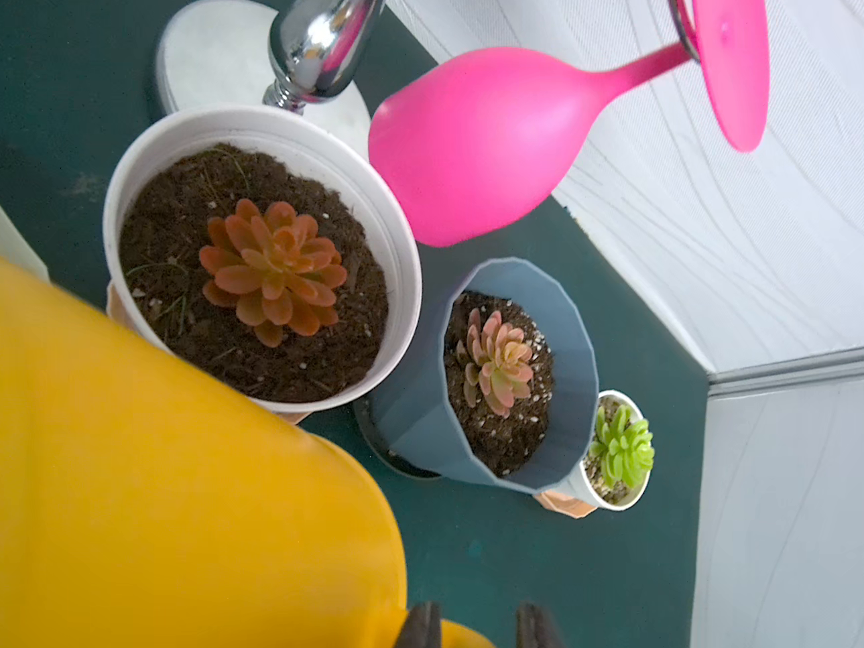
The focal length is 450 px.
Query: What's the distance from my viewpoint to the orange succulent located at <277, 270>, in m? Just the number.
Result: 0.201
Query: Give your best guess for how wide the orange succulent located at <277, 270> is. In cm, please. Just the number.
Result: 5.8
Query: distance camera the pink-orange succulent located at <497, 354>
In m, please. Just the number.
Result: 0.287
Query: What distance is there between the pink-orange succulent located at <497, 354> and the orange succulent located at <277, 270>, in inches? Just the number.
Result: 5.4
